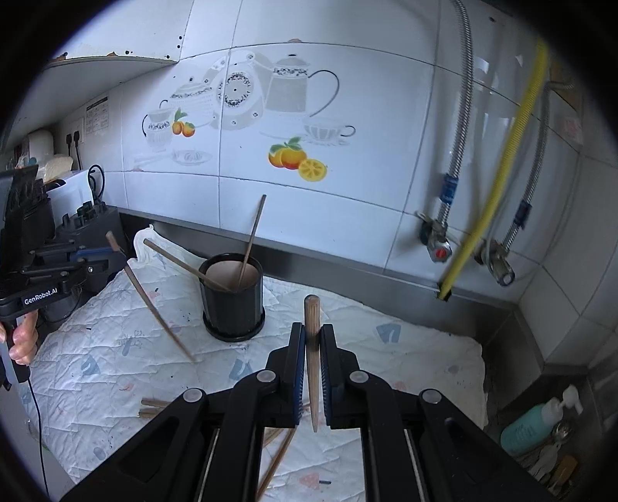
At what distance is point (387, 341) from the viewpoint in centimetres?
39.0

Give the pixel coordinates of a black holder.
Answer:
[232, 301]

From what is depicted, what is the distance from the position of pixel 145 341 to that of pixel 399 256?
46.9 centimetres

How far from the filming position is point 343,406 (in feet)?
0.216

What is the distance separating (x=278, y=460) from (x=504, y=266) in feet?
1.368

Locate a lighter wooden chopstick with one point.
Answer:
[313, 371]

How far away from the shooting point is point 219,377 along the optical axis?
1.009ft

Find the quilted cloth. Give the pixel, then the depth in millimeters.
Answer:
(406,348), 382 millimeters

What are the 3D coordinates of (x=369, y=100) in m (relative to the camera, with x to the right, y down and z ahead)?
(0.085, -0.239, 0.274)

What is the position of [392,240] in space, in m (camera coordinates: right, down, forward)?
(0.138, -0.044, 0.381)

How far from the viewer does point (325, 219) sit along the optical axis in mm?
392

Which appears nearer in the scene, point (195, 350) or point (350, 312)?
point (195, 350)

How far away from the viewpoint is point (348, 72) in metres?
0.255

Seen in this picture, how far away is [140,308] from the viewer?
376mm

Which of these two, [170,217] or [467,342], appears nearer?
[467,342]

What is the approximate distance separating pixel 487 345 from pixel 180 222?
72.9cm

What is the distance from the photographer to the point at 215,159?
376 mm

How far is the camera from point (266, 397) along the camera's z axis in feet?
0.225

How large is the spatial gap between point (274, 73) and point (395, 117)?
0.200 m

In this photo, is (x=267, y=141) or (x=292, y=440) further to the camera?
(x=267, y=141)
